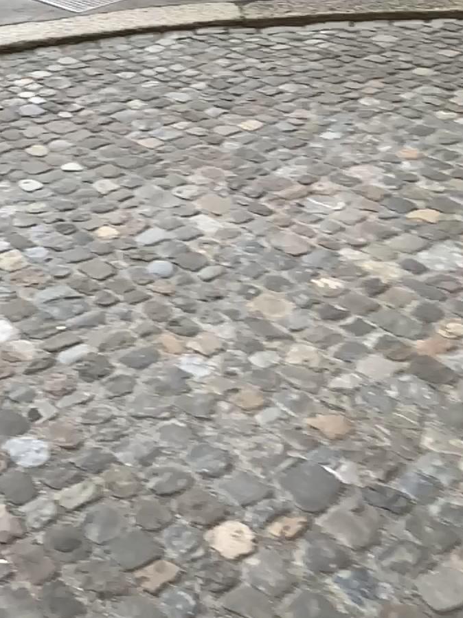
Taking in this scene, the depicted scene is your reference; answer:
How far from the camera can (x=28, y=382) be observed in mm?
2627

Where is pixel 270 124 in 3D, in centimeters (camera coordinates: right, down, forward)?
(15, -68, 403)

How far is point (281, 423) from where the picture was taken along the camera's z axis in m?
2.43

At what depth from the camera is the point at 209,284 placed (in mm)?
2996

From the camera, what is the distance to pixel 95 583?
2.05 meters

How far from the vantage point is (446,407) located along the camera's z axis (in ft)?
8.05

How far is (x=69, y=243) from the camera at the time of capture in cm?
327

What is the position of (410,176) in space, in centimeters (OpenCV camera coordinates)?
(58, -43, 356)

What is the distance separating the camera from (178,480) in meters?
2.29

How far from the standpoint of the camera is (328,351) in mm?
2676

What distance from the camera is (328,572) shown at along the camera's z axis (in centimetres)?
204
